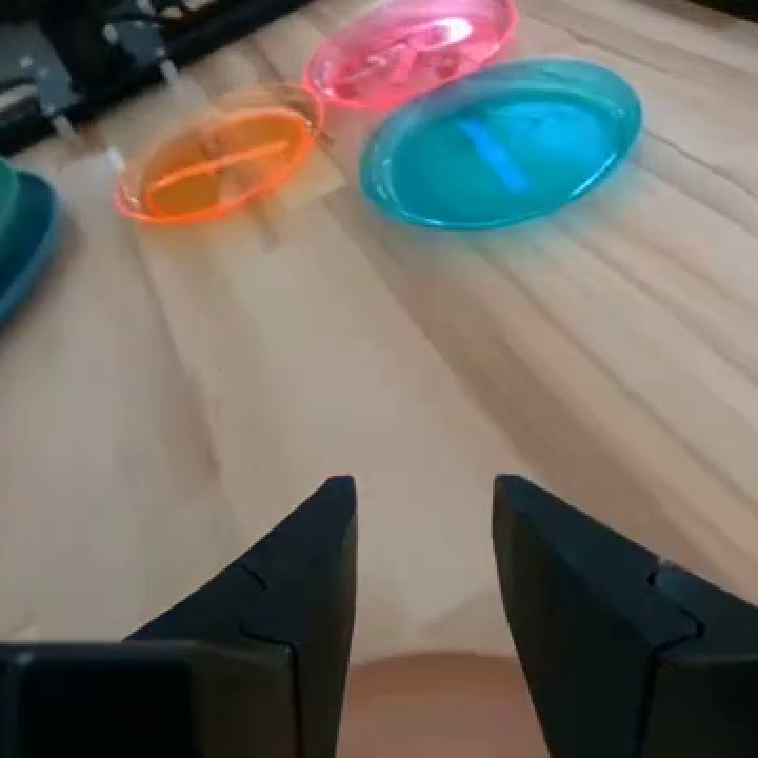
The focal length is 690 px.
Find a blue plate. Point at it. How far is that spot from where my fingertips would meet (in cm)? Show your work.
Where the fingertips would meet: pixel (437, 498), depth ≈ 10.9 cm
Blue plate: pixel (508, 140), depth ≈ 39.9 cm
Ahead = object depth - fingertip depth = 39.9 - 10.9 = 29.0 cm
Right of the fingertips ≈ 7.0 cm
Down from the fingertips ≈ -16.0 cm
Distance = sqrt(ahead^2 + right^2 + down^2) = sqrt(29.0^2 + 7.0^2 + (-16.0)^2) = 33.9 cm
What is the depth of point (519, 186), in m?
0.37
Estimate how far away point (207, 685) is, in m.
0.04
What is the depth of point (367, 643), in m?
0.24
